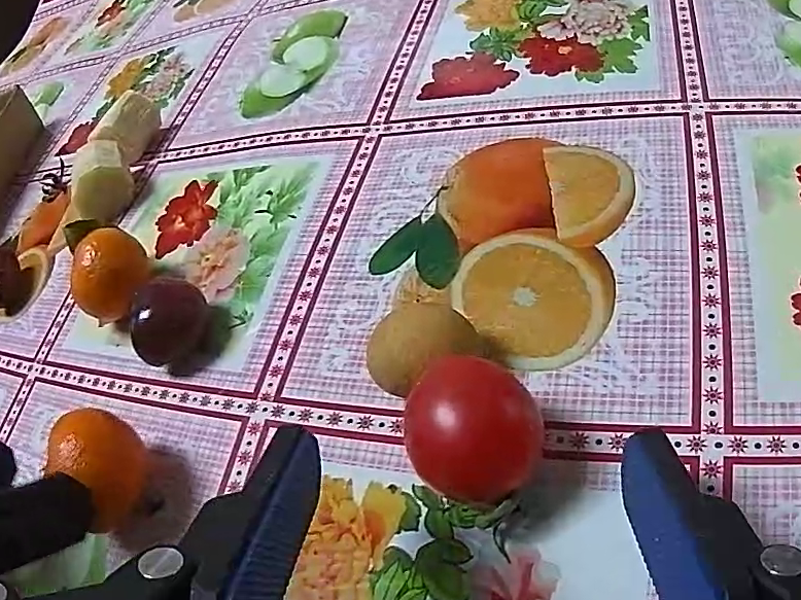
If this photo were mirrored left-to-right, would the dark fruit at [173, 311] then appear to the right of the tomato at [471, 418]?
Yes
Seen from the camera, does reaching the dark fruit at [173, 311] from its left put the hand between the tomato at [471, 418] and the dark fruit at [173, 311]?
No
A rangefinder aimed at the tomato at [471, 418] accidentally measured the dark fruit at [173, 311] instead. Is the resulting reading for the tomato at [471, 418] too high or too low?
Too high
